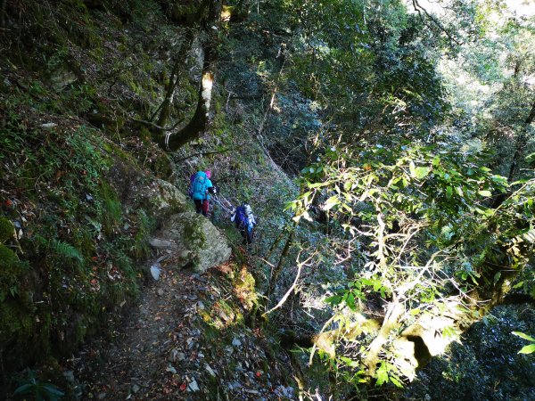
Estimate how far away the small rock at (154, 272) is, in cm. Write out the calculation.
Endpoints: (153, 263), (157, 280)
Physical span ≈ 30.2 cm
Span in the image = √((157 - 153)² + (280 - 263)²) = 17 px
Focal length ≈ 320 px
Distance = focal length × physical span / span in the image = 320 × 30.2 / 17 = 568.5 cm
